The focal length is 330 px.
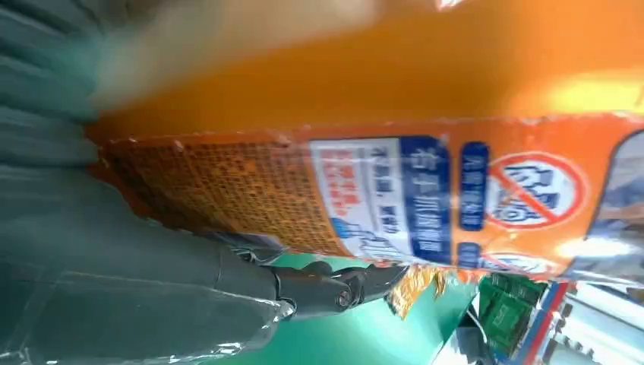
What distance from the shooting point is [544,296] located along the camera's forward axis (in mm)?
2389

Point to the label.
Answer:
(424,198)
